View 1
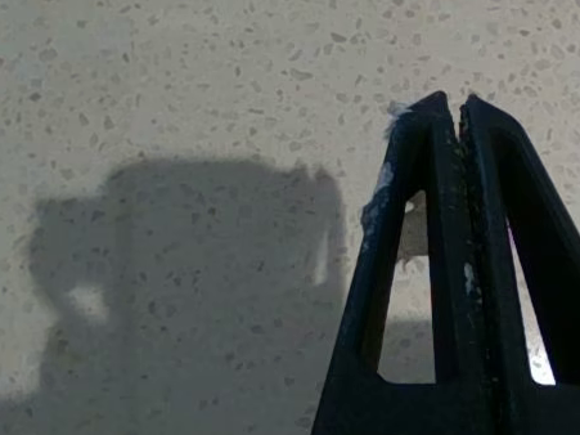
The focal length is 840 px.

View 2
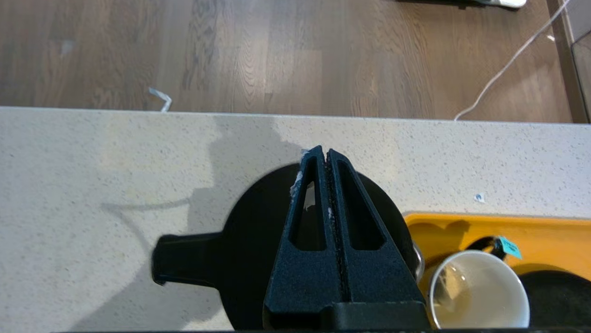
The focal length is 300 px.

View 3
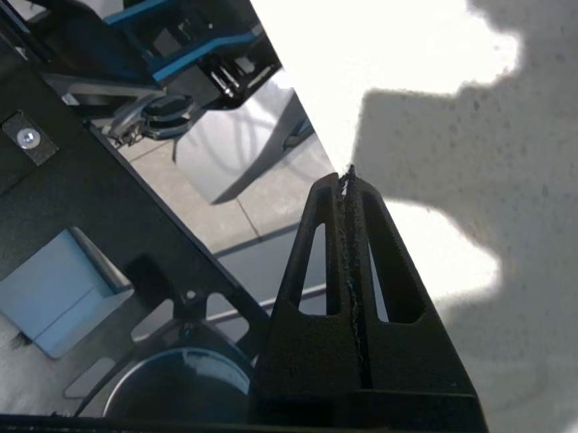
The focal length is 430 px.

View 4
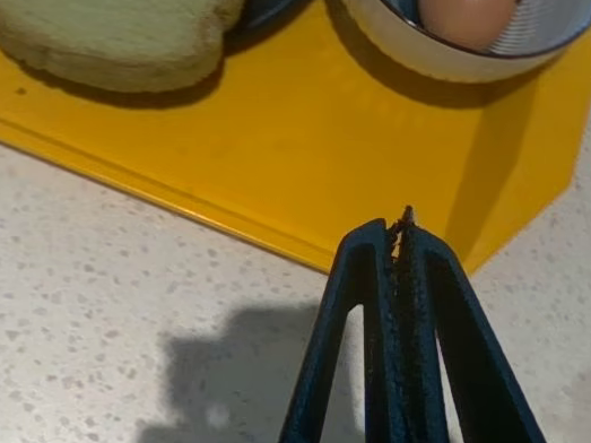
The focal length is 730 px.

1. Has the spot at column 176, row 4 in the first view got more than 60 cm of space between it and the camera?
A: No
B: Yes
A
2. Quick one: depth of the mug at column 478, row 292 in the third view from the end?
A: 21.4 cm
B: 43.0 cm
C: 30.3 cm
C
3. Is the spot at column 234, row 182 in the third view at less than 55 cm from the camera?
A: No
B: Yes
A
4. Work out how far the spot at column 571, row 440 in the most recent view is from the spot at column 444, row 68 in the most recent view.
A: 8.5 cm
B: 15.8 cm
B
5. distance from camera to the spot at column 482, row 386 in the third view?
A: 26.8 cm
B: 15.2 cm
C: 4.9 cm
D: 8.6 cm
A
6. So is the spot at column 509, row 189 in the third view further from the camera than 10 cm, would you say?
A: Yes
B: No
A
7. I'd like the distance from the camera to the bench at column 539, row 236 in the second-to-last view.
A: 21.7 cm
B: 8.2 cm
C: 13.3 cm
A
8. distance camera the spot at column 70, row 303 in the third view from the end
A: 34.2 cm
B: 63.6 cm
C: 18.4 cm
A
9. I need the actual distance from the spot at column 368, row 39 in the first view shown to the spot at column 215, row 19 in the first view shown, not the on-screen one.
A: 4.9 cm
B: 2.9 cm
A
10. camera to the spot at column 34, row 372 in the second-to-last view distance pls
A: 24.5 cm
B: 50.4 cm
A
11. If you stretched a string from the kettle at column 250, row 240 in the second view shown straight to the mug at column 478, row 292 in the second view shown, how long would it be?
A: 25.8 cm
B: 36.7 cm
A
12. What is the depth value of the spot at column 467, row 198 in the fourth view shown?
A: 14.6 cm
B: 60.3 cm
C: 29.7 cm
C
